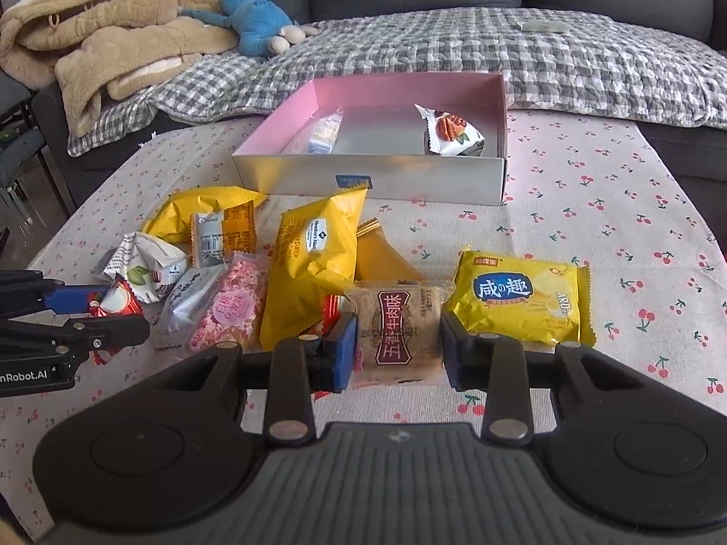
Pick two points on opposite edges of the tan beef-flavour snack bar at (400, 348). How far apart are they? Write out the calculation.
Physical size ≈ 3.7 cm
Endpoints: (399, 285), (402, 383)
Apparent size = √((402 − 399)² + (383 − 285)²) = 98 px
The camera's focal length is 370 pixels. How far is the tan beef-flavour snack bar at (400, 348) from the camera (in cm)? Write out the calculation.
Depth = focal length × physical size ÷ apparent size = 370 × 3.7 ÷ 98 = 14.0 cm
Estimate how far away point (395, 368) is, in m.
0.127
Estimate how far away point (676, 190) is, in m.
0.288
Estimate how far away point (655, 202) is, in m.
0.278
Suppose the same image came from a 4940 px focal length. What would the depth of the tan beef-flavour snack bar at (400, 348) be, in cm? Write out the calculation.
Depth = focal length × physical size ÷ apparent size = 4940 × 3.7 ÷ 98 = 186.5 cm
